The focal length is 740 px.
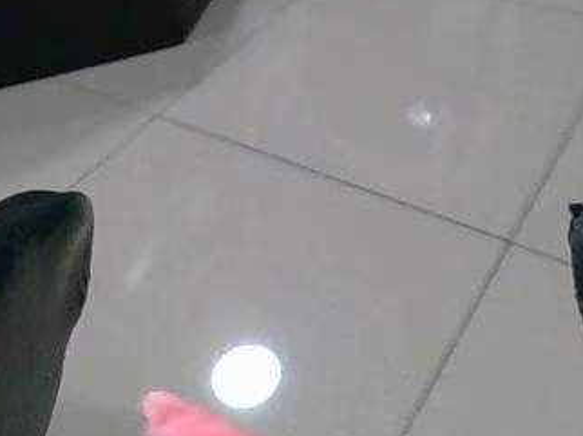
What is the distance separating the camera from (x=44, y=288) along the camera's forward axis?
8.6 centimetres

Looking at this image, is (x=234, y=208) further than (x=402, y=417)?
Yes

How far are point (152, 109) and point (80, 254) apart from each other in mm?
979

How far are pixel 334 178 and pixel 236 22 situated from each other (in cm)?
41.1

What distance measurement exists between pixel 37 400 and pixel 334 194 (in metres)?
0.832

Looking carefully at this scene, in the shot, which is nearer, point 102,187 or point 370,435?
point 370,435

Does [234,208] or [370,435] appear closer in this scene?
[370,435]

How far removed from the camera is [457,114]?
998mm

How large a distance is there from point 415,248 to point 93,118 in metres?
0.504

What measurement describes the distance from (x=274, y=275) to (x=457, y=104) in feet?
1.231

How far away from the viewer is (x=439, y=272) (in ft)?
2.715

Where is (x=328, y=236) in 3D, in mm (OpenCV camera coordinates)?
(43, 20, 872)

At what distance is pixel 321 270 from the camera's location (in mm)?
839

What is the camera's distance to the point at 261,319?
0.800 metres

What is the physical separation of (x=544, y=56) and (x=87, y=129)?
0.670 m

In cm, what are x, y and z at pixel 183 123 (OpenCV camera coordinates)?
(-15.1, -13.2, 102.5)

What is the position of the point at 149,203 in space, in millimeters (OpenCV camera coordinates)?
(-178, -18, 923)

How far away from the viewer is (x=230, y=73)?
1.103 m

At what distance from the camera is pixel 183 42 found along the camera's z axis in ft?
3.842

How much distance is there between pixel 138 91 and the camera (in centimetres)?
109.0

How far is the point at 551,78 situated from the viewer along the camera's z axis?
104.0 cm
